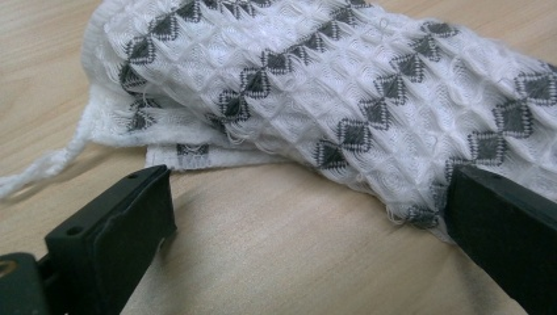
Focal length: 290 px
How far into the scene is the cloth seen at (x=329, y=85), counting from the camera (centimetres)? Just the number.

10.1

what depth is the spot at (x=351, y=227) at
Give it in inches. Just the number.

4.0

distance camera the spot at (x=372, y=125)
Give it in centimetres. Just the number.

10.0

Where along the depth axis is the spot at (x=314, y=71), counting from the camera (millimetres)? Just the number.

102

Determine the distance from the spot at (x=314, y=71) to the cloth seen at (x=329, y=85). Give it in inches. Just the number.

0.3

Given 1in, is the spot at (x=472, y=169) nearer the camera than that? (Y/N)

N

